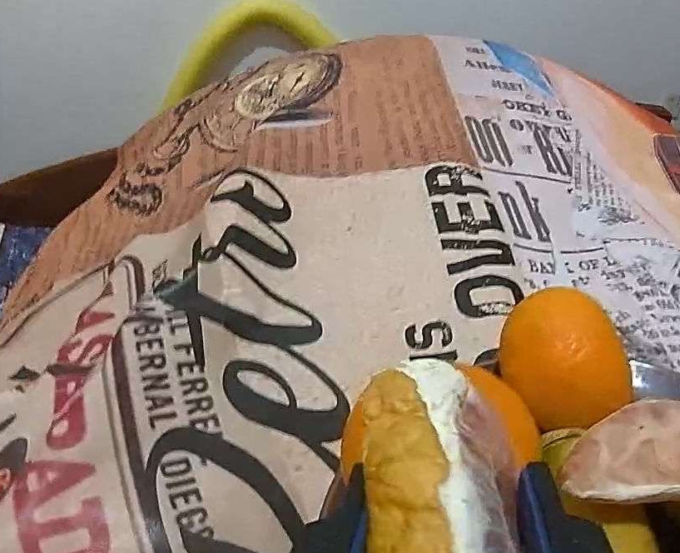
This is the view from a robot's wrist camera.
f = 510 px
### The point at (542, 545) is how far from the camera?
7.7 cm.

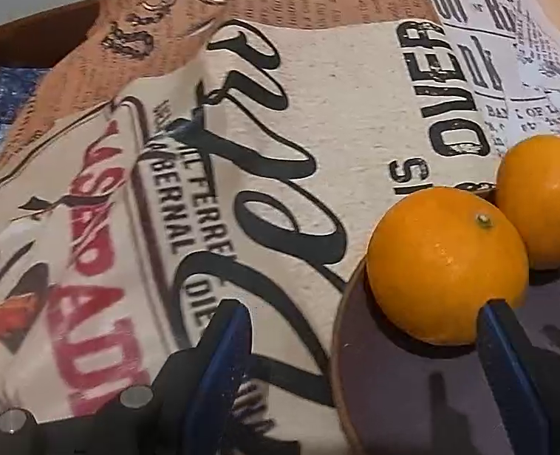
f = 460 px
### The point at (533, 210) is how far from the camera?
17.0 cm.

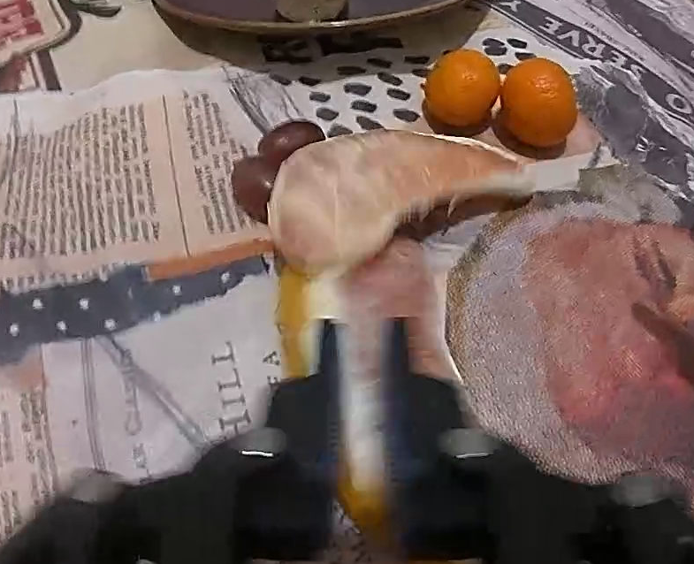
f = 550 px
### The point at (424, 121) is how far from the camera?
22.5 cm.

